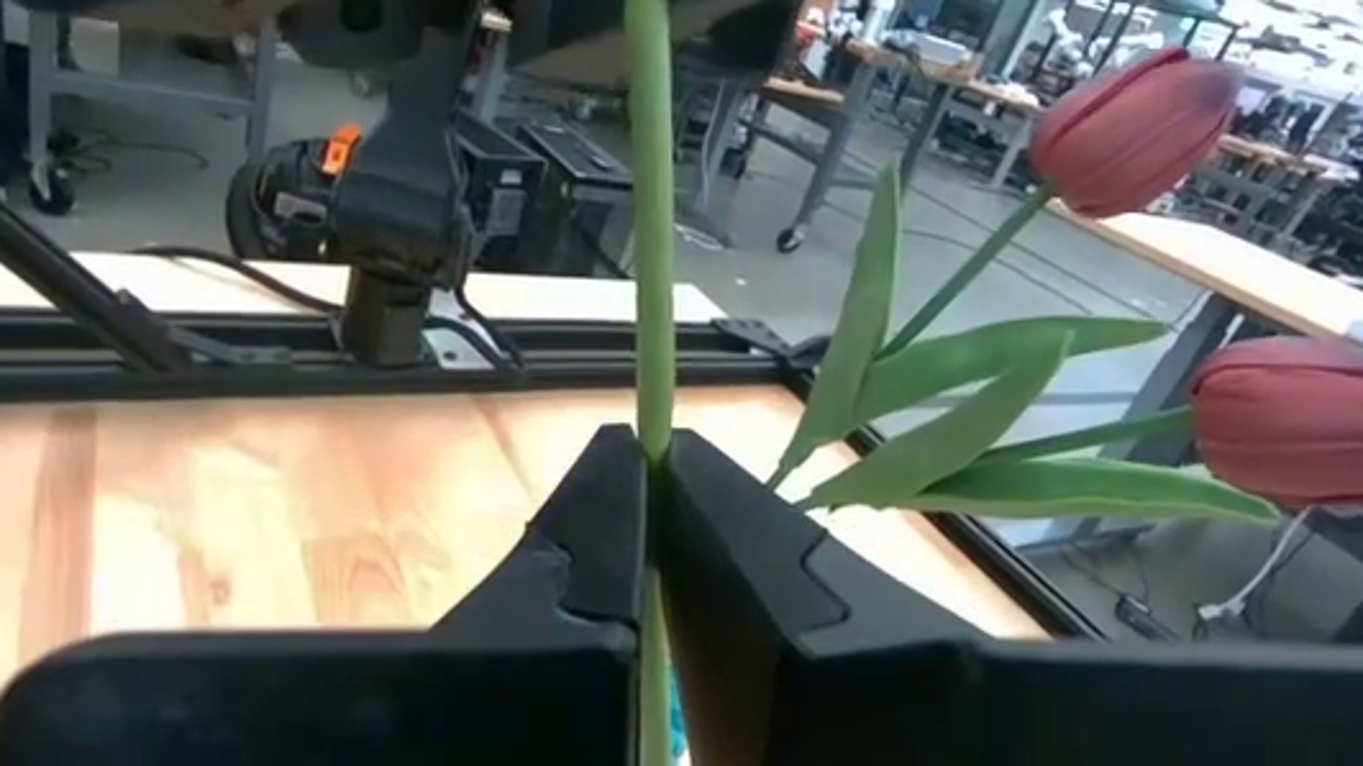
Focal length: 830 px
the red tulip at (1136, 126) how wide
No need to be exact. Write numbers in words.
Three centimetres.
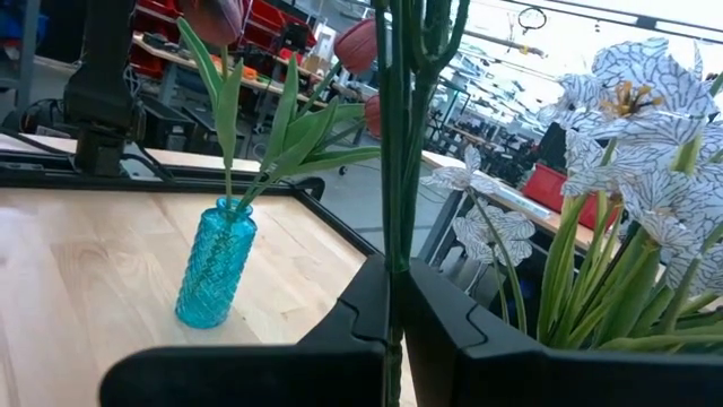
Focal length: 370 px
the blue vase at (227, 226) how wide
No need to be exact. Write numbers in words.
Five centimetres.
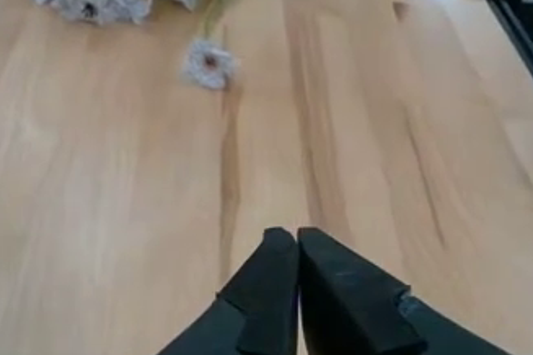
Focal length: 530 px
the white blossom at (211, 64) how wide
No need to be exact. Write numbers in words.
Three centimetres.
